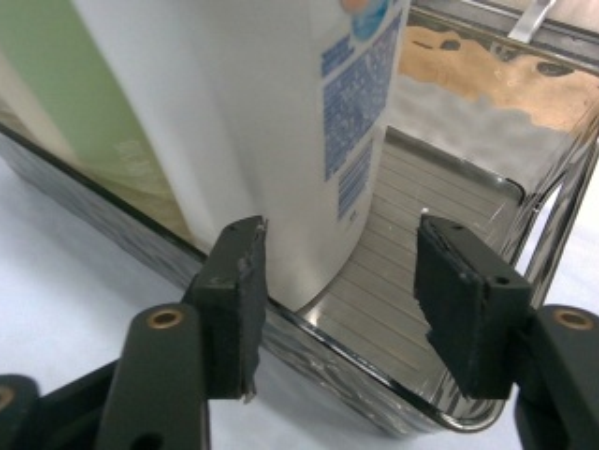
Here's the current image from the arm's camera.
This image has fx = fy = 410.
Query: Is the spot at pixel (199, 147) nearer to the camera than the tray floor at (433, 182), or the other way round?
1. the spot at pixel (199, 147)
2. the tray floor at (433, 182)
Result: 1.
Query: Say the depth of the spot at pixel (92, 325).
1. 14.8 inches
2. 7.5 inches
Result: 2.
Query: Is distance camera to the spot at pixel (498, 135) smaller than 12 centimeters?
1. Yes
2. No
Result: 2.
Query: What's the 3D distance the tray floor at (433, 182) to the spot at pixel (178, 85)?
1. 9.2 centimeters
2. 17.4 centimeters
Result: 2.
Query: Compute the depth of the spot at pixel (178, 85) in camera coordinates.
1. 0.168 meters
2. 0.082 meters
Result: 2.
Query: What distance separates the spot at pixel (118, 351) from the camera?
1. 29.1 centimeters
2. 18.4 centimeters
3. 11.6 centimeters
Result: 2.
